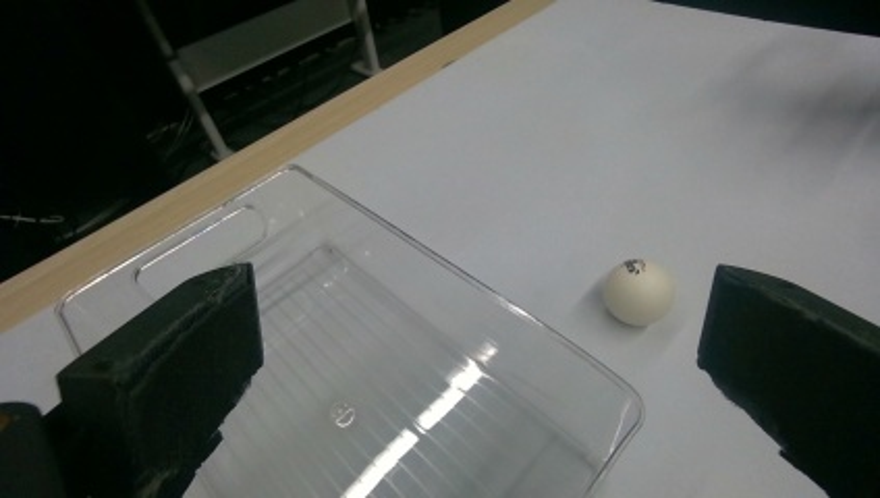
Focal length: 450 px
[request] Ignoring left and right, is the tray seen at column 422, row 395 up or down from the white ball in the picture?
[reply] Down
[request] Is the width of the white ball greater than 2 cm? Write 1 for yes and 0 for no.
[reply] 1
[request] Given that the tray seen at column 422, row 395 won't move, must the white ball go left or right to reach it?
[reply] Left
